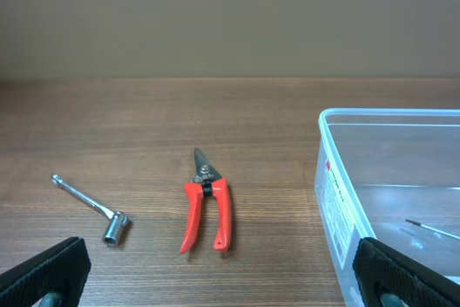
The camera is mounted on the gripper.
In which lateral direction, left or right, does the red pliers sit relative to the gripper? Answer: left
In which lateral direction, left or right, does the printed label sit relative to the gripper? Answer: right
In which lateral direction, left or right, does the container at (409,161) sit relative to the gripper? Answer: right
how far forward along the gripper's pointing direction is the printed label relative to the finger tips Answer: 111 mm
